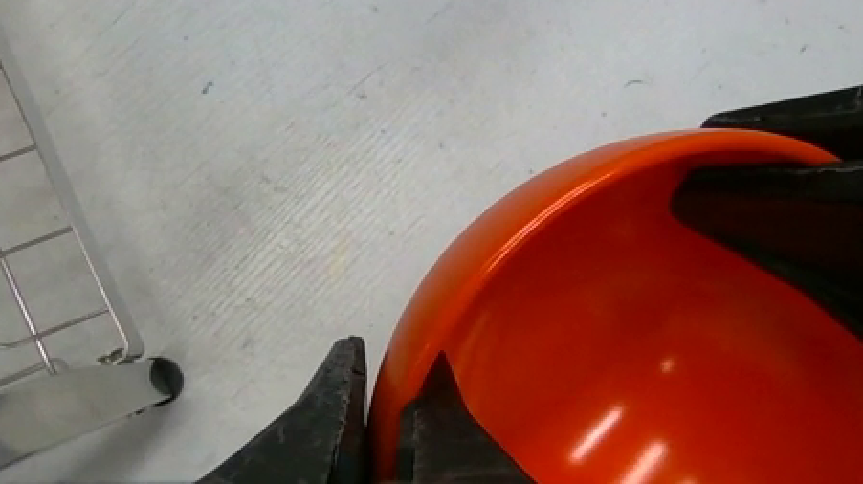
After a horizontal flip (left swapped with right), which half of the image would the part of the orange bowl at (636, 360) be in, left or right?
left

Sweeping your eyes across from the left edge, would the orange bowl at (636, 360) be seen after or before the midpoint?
after

